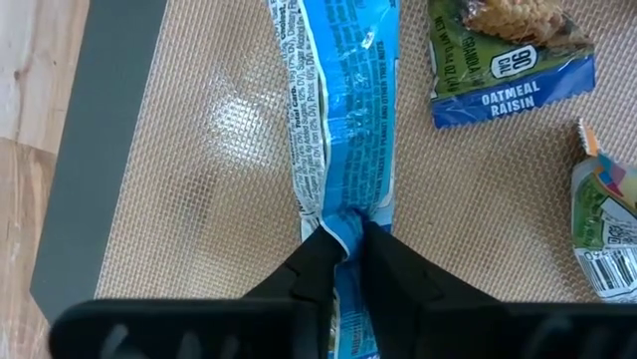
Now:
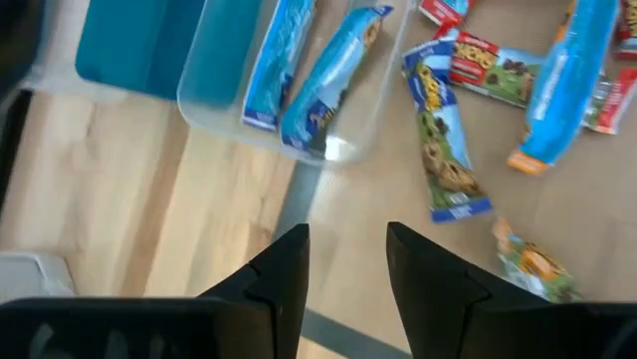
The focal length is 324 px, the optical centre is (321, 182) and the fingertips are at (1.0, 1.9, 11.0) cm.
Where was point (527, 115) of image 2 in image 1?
out of view
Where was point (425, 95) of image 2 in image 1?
out of view
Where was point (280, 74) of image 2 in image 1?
out of view
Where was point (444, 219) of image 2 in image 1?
[459, 121]
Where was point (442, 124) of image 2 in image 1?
out of view
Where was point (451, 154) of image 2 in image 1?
out of view
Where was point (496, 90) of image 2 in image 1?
out of view
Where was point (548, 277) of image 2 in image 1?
out of view
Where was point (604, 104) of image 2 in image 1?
out of view
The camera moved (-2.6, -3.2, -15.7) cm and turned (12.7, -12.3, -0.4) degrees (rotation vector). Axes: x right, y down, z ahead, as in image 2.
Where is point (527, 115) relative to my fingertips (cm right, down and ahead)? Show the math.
Match in image 1: out of view, so can't triangulate
Depth by eye ≈ 22.1 cm
Right of the camera ≈ 14.2 cm
Down from the camera ≈ -4.6 cm
From the fingertips = (right, down, depth) - fingertips = (14.2, -4.6, 22.1) - (1.0, 1.9, 11.0) = (13.2, -6.5, 11.1) cm
Between the fingers? no
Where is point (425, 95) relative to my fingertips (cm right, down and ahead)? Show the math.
Match in image 1: out of view, so can't triangulate
Depth by eye ≈ 24.1 cm
Right of the camera = (x - centre x) × depth / focal length = (425 - 321) × 24.1 / 324 = 7.7 cm
Down from the camera = (y - centre y) × depth / focal length = (95 - 182) × 24.1 / 324 = -6.5 cm
From the fingertips = (right, down, depth) - fingertips = (7.7, -6.5, 24.1) - (1.0, 1.9, 11.0) = (6.7, -8.4, 13.1) cm
Between the fingers? no
